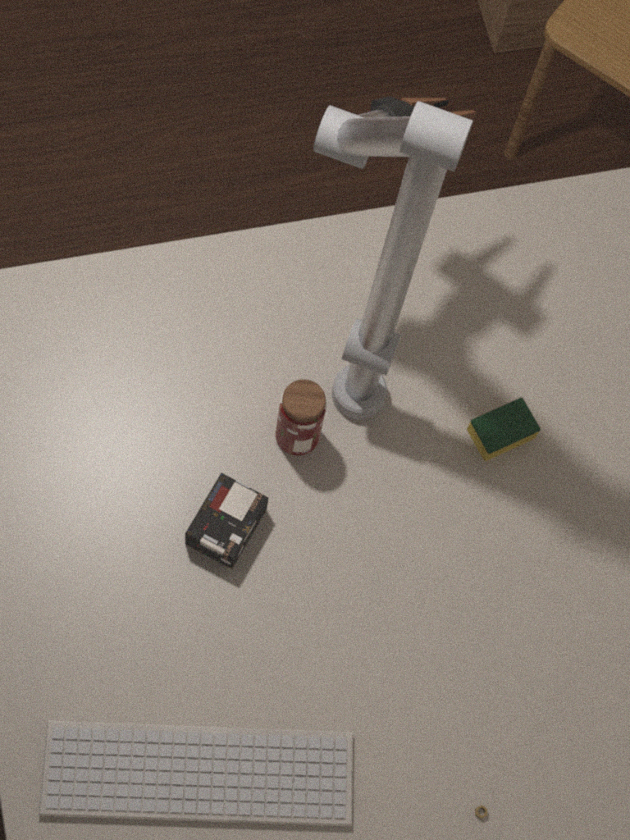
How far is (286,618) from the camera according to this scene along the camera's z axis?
2203 mm

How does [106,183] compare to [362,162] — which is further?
[106,183]

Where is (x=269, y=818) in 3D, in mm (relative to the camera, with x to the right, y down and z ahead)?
(-63, 555, 2081)

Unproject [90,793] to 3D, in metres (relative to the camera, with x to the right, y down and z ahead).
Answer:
(-0.311, 0.518, 2.071)

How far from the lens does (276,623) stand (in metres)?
2.199

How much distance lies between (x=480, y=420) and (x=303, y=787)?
617mm

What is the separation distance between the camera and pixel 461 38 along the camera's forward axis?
352.8 centimetres

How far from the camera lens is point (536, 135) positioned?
3.444 metres

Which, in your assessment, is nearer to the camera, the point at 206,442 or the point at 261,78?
the point at 206,442

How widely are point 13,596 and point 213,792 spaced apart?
40.9 cm

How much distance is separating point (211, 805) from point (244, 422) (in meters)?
0.582

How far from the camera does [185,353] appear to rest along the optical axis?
2.347 meters

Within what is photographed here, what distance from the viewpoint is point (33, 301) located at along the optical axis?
2360mm

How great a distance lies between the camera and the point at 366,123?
6.249 ft

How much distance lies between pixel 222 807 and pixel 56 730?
0.846ft

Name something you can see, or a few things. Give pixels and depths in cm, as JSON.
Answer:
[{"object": "box", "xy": [226, 521], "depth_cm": 219.0}, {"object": "keyboard", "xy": [197, 773], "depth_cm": 209.3}]

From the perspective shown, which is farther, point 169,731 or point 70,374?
point 70,374

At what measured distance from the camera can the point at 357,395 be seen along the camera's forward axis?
228.5cm
